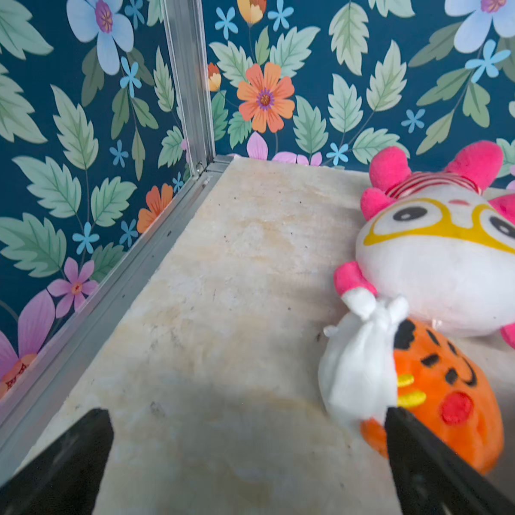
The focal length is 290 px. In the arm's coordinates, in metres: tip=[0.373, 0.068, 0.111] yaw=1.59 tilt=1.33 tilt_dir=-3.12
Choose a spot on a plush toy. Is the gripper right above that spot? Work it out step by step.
Plush toy: at (451, 268)
Where the gripper would land: (254, 502)
Error right in the picture ≈ 0.124 m
Error up in the picture ≈ 0.093 m
Picture right, in the arm's axes = (cos(yaw), sin(yaw)) = (cos(1.59), sin(1.59)) = (-0.019, 1.000)
Picture up, in the arm's axes = (-sin(yaw), cos(yaw)) = (-1.000, -0.019)
Move = error right × picture right + error up × picture up = 0.124 × (-0.019, 1.000) + 0.093 × (-1.000, -0.019) = (-0.095, 0.122) m
New position = tip + move = (0.373, 0.068) + (-0.095, 0.122) = (0.278, 0.190) m
Distance to move = √((-0.095)² + 0.122²) = 0.155 m
Lined up (within 0.02 m)? 0.155 ≥ 0.02, so no
